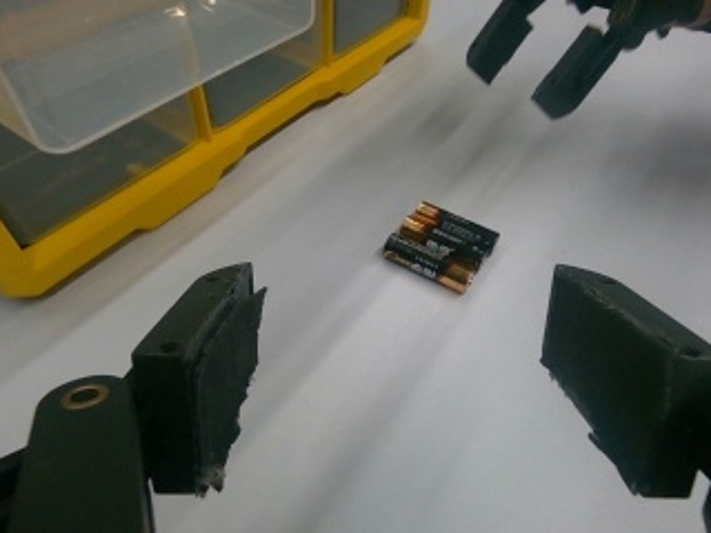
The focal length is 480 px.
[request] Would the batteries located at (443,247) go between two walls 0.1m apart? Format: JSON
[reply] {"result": true}
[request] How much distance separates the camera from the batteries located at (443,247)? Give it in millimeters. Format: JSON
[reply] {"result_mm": 266}
